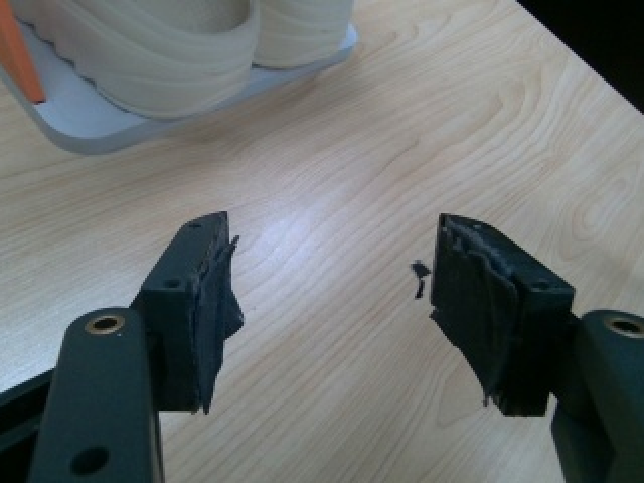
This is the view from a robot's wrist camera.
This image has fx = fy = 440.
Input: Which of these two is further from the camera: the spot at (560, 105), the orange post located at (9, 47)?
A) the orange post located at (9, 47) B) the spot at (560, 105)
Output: B
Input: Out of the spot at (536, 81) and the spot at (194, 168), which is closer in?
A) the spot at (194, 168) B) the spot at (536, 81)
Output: A
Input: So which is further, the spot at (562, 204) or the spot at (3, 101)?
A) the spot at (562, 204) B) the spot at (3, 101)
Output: A
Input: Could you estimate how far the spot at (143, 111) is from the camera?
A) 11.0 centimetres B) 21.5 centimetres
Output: B
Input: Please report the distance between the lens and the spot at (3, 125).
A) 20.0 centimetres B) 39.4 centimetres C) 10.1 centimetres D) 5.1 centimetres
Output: A
